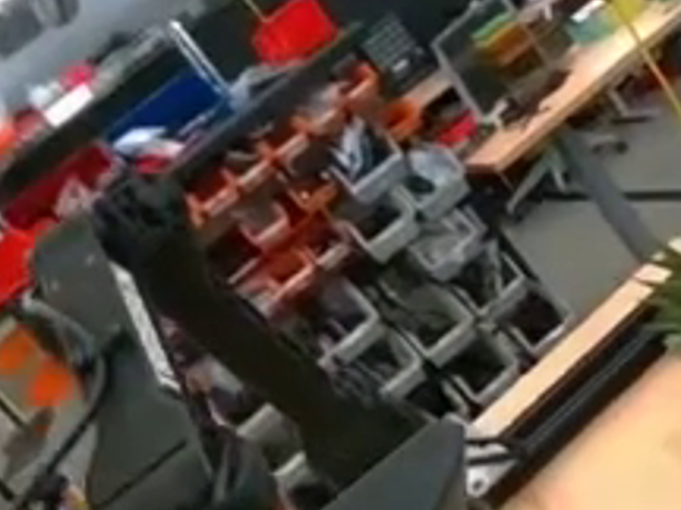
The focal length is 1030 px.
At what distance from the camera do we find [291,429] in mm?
785

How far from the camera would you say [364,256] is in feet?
7.901

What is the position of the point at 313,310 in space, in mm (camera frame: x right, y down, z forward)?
(-53, 131, 2433)

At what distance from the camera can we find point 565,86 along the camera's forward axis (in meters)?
2.599

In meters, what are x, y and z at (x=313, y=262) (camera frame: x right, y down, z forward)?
(-0.052, 0.020, 2.412)

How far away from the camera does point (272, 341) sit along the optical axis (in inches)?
29.18

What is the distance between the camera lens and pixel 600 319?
0.970 m

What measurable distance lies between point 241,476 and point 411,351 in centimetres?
198.0

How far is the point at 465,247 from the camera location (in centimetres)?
242.5

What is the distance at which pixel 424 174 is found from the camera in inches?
94.15

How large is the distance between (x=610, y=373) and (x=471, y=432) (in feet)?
0.544

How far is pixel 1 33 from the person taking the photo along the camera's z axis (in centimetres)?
488.7

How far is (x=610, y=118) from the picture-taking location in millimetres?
4901

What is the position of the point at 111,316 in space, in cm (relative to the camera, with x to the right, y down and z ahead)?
(-11.2, 3.1, 53.3)
